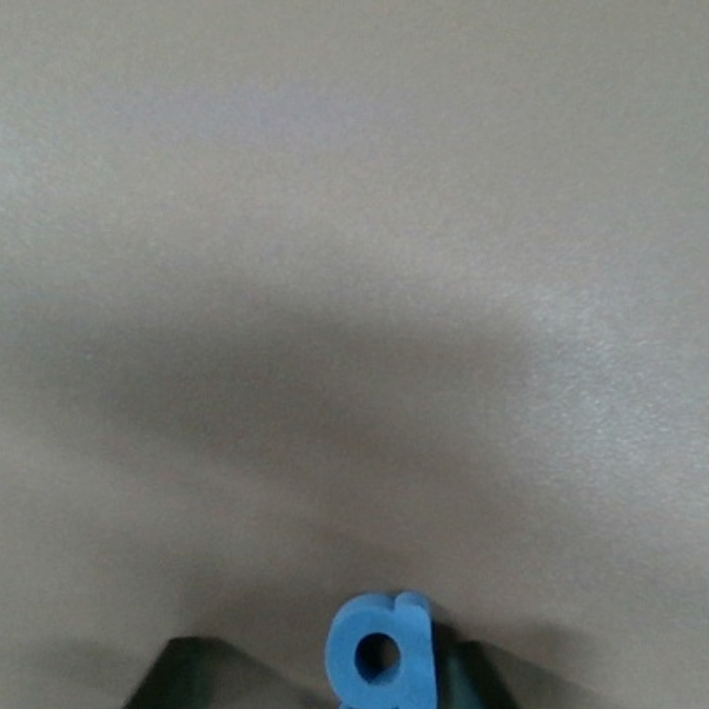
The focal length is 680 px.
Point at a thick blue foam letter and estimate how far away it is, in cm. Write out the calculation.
Position in the image: (388, 694)
Edge pixels: (328, 677), (432, 669)
Span in pixels = √((432 - 328)² + (677 - 669)²) = 104 px
Real span ≈ 2.2 cm
Distance from the camera = focal length · real span / span in pixels = 680 · 2.2 / 104 = 14.4 cm
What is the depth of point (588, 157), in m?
0.140
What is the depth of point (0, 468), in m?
0.152
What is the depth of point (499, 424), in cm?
14.4
